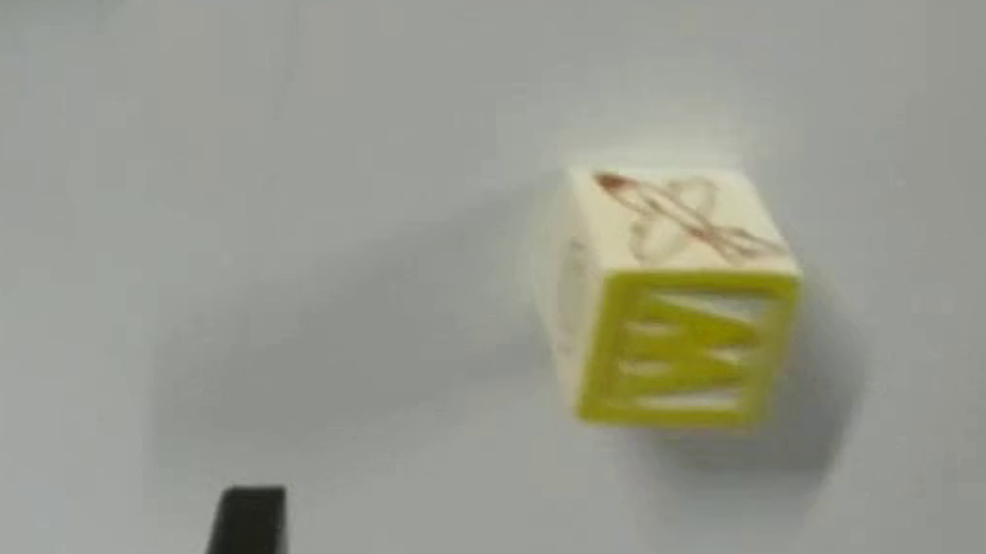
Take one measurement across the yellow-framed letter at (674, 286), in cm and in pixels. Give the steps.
True span ≈ 4.4 cm
Opposite edges: (667, 430), (681, 167)
Apparent span = √((681 - 667)² + (430 - 167)²) = 263 px
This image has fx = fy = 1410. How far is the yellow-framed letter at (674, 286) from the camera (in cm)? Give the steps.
Depth = focal length · true span / apparent span = 1410 · 4.4 / 263 = 23.6 cm
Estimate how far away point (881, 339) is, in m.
0.262
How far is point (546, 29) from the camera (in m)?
0.217
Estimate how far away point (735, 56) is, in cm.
22.3
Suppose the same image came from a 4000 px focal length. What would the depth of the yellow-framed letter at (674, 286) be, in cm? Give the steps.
Depth = focal length · true span / apparent span = 4000 · 4.4 / 263 = 66.9 cm
